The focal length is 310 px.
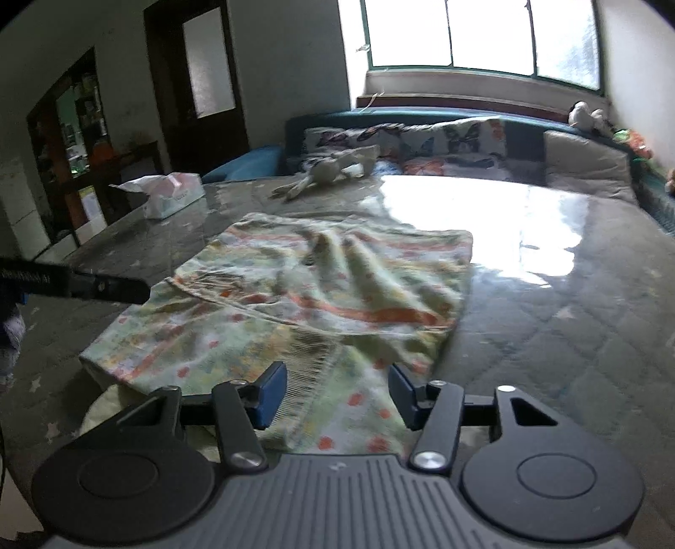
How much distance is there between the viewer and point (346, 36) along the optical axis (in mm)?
1475

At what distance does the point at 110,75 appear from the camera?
183.0cm

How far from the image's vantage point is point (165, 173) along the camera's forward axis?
2.35 meters

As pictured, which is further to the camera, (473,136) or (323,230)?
(473,136)

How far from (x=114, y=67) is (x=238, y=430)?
3427 mm

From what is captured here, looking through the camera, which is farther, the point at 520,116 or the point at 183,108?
the point at 183,108

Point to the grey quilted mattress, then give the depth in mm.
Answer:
(569, 320), 217 mm

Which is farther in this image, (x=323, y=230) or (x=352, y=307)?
(x=323, y=230)

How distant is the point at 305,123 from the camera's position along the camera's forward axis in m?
1.72

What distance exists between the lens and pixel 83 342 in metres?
0.26

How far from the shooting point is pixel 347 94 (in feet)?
5.51

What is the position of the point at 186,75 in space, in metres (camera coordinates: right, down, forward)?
(-1.295, -1.875, 1.992)

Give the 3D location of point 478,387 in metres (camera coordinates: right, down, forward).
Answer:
(0.093, 0.062, 0.185)

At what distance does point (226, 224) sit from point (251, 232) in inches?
2.82

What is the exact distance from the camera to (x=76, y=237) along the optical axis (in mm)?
2130

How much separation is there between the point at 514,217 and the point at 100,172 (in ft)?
8.93

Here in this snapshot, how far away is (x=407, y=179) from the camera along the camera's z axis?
54.8cm

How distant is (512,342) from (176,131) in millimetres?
2897
